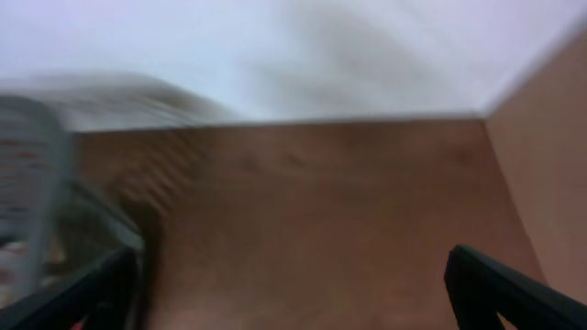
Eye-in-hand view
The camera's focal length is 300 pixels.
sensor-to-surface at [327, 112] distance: 55 centimeters.
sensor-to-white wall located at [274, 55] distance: 41 centimeters.
